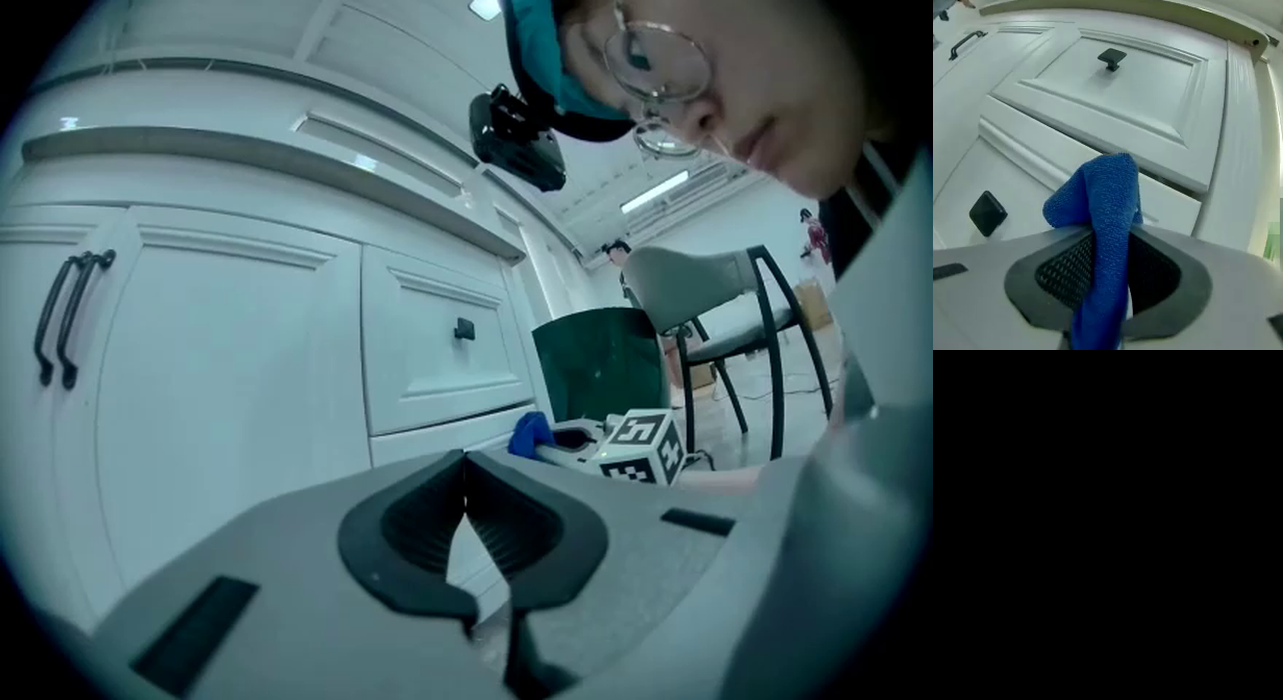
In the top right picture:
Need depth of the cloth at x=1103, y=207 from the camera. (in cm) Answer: About 9.6 cm
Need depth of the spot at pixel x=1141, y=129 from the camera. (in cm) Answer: About 14.2 cm
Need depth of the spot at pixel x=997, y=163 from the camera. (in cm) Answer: About 14.5 cm
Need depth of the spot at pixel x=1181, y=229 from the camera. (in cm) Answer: About 11.5 cm
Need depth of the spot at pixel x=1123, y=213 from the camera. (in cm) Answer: About 9.5 cm
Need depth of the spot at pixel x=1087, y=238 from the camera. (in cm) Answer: About 9.1 cm
